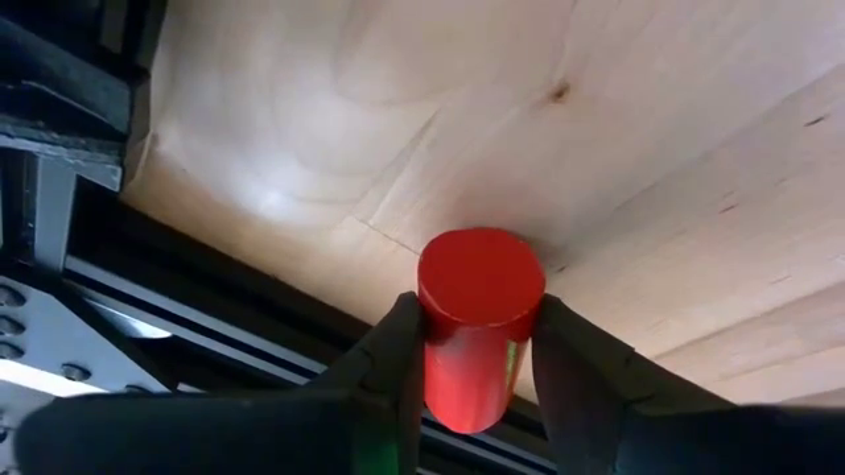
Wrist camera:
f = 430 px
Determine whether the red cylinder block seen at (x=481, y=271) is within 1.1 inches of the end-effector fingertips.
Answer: Yes
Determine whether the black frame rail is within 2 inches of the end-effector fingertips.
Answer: No
